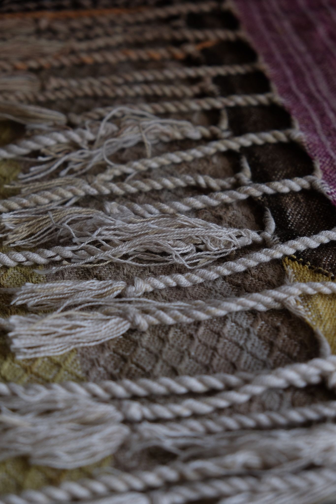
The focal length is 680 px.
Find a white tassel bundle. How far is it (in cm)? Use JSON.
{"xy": [112, 141], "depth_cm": 23.4}
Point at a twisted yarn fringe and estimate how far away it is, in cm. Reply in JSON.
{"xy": [152, 76], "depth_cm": 25.9}
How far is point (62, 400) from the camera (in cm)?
18.5
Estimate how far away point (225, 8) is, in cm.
28.3
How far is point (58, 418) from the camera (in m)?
0.183
